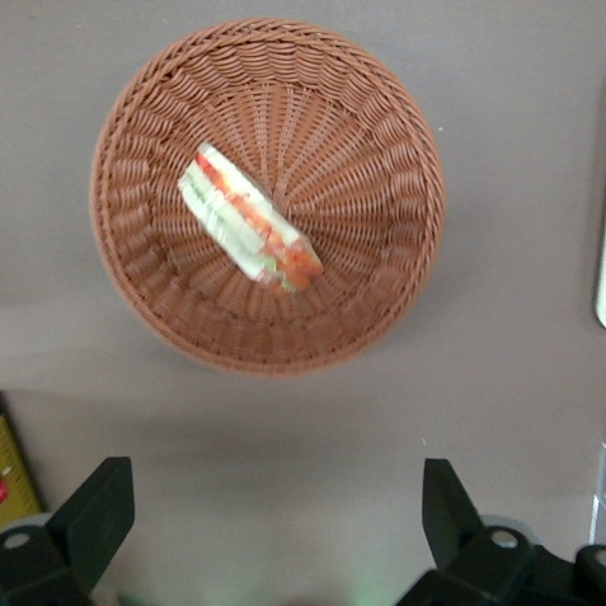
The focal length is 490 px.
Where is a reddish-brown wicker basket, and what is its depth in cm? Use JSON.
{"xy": [151, 289], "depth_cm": 44.4}
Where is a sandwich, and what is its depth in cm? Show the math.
Pixel: (249, 219)
Edge pixels: (221, 247), (269, 201)
Span in the image = sqrt((269 - 221)^2 + (247 - 201)^2) = 66 px
Actual span ≈ 4.9 cm
Distance = focal length * actual span / span in the image = 490 * 4.9 / 66 = 36.4 cm
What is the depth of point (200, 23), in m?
0.408
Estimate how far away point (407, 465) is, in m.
0.556
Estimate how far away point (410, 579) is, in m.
0.613
